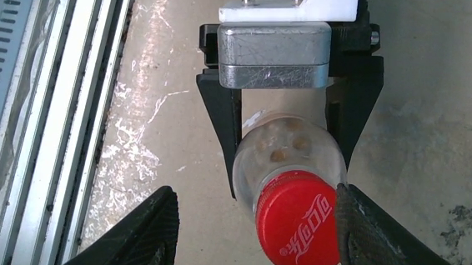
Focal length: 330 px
How far is the red cap displaced sideways from the gripper fingers in m? Return JSON. Count right as positive.
Answer:
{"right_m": 0.012}
distance camera the red cap
(Unit: m) Return JSON.
Answer:
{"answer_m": 0.099}
